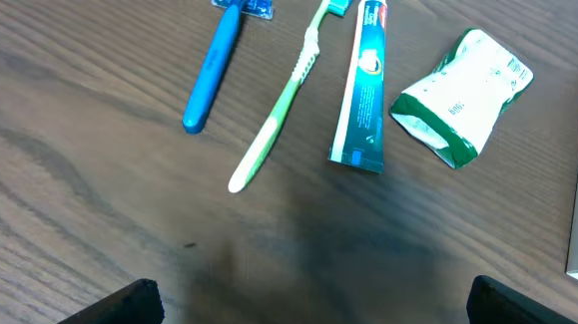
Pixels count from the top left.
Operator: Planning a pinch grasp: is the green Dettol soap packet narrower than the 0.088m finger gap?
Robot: Yes.
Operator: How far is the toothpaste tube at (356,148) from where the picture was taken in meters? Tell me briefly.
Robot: Relative to the camera, the toothpaste tube at (356,148) sits at a depth of 0.191m.
